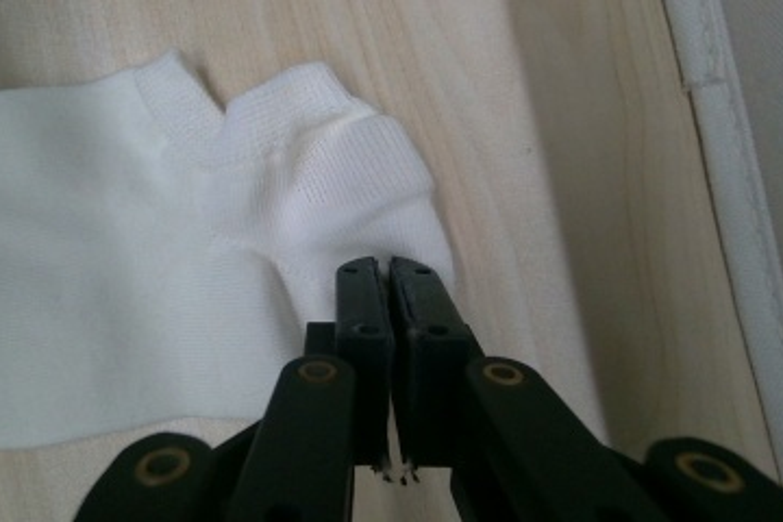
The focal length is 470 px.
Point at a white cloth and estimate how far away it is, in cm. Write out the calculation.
Position in the image: (118, 229)
Opposite edges: (127, 69), (172, 417)
Span in the image = √((172 - 127)² + (417 - 69)²) = 351 px
Real span ≈ 8.6 cm
Depth = focal length × real span / span in the image = 470 × 8.6 / 351 = 11.5 cm
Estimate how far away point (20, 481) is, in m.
0.12
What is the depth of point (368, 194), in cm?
11.3
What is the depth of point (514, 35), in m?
0.11
